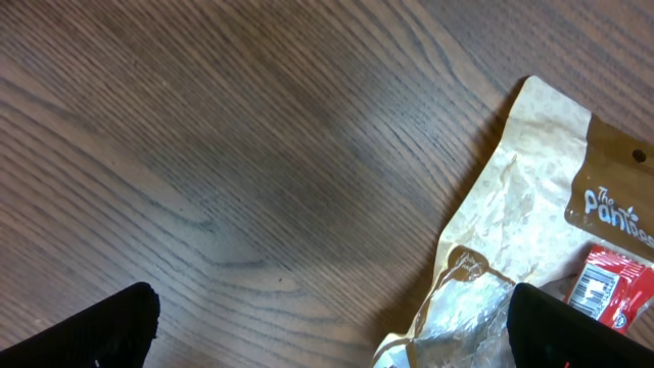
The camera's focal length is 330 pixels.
### How far must the end effector move forward until its tips are level with the snack pouch located at (559,198)?
approx. 0.077 m

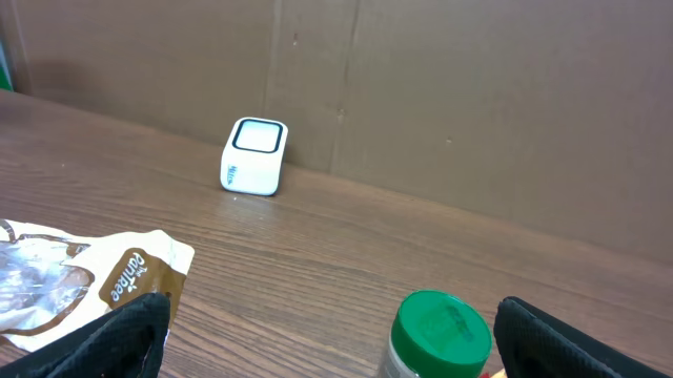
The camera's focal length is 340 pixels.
### How far must the end effector move forward until its tips are level with the jar?
approx. 0.084 m

